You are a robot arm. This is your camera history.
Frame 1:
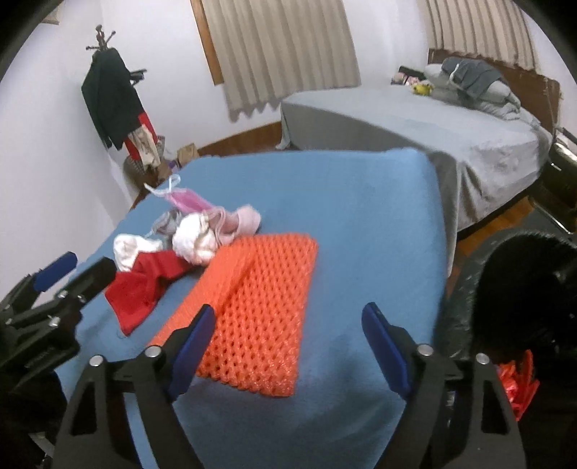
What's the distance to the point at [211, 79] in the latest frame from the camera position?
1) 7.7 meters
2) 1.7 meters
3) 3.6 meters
2
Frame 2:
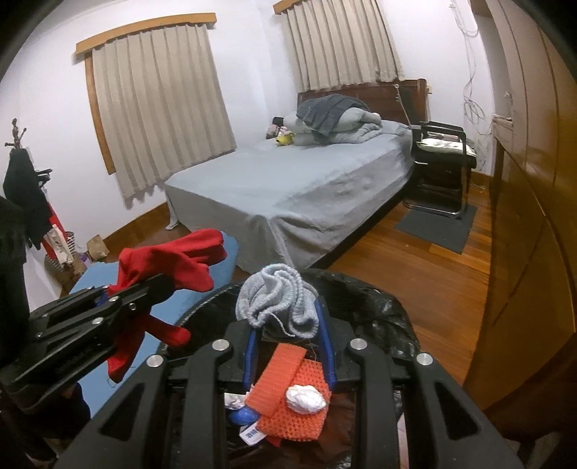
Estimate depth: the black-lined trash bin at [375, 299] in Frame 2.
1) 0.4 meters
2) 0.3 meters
2
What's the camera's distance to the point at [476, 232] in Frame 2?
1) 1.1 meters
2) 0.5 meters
1
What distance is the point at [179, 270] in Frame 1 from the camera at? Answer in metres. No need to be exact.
0.2 meters
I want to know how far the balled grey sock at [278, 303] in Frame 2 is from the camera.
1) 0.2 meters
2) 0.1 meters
2
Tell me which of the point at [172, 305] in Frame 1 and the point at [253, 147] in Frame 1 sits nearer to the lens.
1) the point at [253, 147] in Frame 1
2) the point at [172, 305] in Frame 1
2
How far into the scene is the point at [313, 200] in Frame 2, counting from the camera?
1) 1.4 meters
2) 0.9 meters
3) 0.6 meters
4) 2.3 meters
2
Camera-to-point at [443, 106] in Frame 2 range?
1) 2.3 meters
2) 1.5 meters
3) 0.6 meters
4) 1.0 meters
2
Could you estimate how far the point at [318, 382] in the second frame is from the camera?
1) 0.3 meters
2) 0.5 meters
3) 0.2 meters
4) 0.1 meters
1
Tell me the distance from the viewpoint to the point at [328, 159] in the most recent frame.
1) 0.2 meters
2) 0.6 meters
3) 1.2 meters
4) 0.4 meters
3
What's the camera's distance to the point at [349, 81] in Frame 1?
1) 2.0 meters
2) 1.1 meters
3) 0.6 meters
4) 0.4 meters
1
